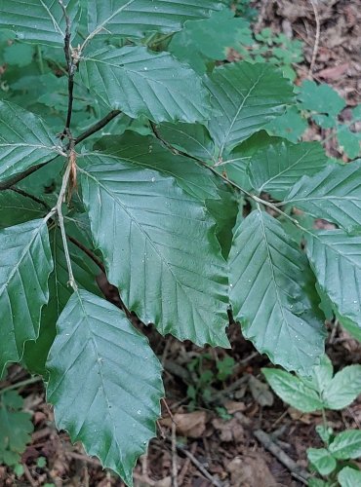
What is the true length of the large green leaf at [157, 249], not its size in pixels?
approx. 0.105 meters
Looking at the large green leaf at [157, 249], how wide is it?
approx. 0.054 meters
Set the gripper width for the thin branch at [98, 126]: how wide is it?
approx. 0.004 meters
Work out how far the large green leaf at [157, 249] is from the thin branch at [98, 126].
approx. 0.075 meters
